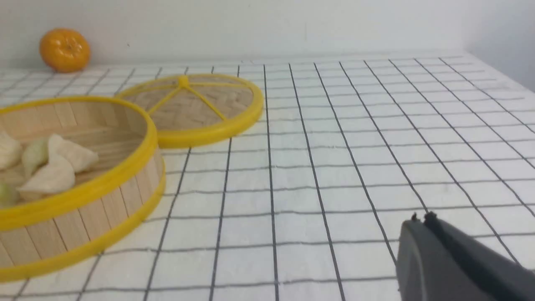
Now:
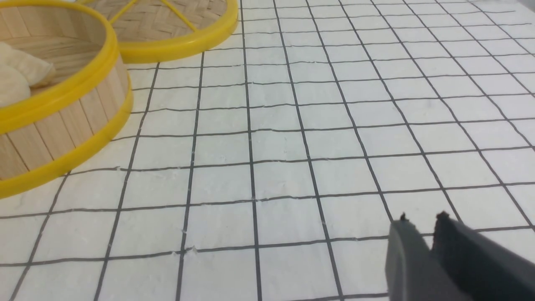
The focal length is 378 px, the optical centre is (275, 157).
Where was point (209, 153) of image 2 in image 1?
[234, 235]
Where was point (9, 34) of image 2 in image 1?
[59, 124]
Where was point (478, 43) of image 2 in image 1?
[490, 129]
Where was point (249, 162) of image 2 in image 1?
[272, 244]
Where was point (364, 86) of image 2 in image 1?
[382, 170]
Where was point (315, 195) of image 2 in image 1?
[336, 279]
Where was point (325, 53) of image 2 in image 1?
[343, 139]
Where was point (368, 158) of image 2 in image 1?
[389, 242]
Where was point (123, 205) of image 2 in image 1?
[152, 286]
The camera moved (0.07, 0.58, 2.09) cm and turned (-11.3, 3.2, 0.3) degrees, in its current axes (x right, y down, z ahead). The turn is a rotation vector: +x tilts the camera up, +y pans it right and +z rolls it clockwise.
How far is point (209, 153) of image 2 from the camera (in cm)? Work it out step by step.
In image 1: (234, 235)
Lens distortion: small
With the camera's turn undone = (234, 235) rotated by (11.3, -3.2, -0.3) degrees = (214, 160)
Disparity in y = 160 - 153 = 7 px, too small to triangulate
Depth by eye ~ 32.1 cm
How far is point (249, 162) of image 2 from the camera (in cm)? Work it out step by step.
In image 1: (272, 244)
Lens distortion: small
With the camera's turn undone = (272, 244) rotated by (11.3, -3.2, -0.3) degrees = (251, 168)
Disparity in y = 168 - 162 = 6 px, too small to triangulate
Depth by eye ~ 31.3 cm
